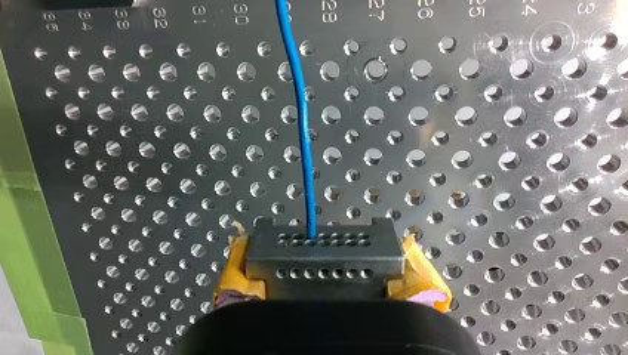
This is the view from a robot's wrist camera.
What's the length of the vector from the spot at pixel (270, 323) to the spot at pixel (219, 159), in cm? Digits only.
16.3

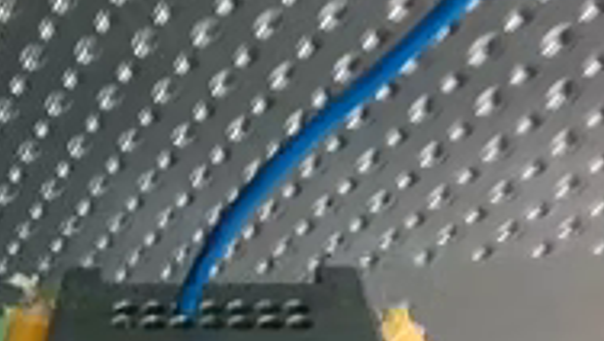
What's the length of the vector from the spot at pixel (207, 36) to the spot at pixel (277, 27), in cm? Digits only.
2.3

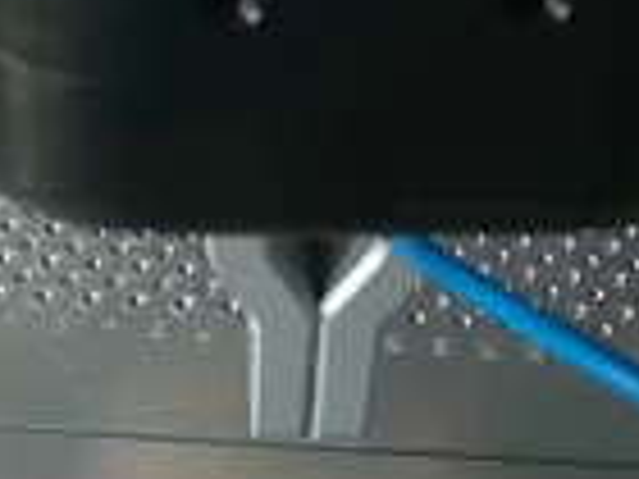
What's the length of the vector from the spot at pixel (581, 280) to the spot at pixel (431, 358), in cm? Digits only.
8.6

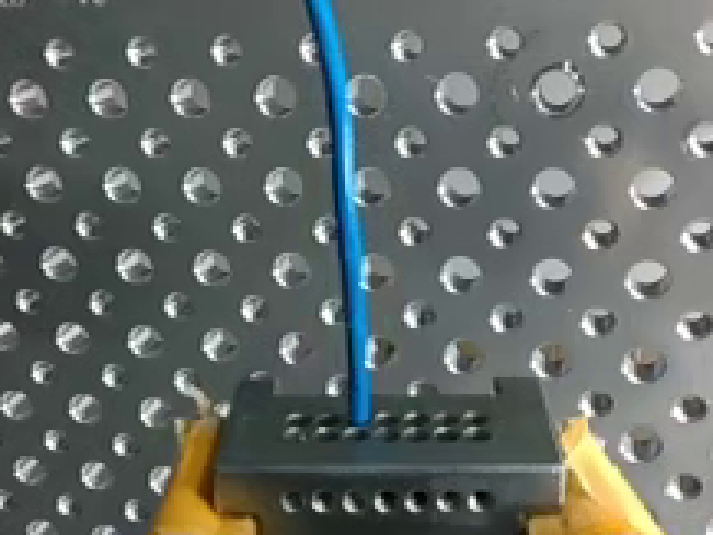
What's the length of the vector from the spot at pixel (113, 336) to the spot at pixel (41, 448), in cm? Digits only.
4.3

